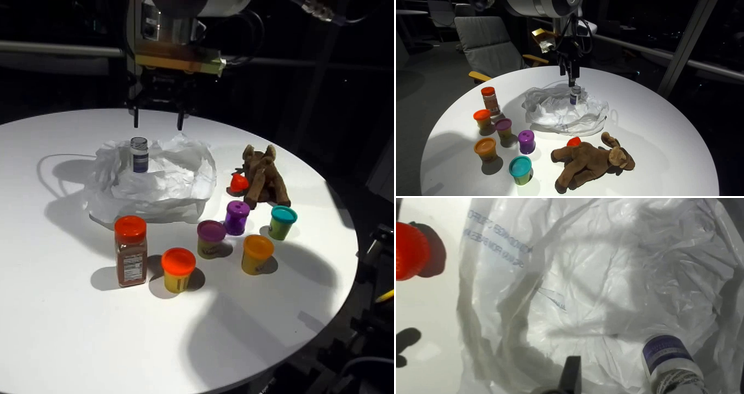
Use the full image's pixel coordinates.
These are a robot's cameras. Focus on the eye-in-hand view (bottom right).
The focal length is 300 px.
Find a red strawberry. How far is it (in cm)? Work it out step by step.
Location: (397, 251)
Endpoints: (396, 222), (399, 280)
Size in the image = sqrt((399 - 396)**2 + (280 - 222)**2) = 58 px
Actual size ~ 4.5 cm
Depth = focal length * actual size / size in the image = 300 * 4.5 / 58 = 23.3 cm
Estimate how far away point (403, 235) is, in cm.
23.1
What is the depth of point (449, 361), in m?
0.315
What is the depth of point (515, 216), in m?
0.210
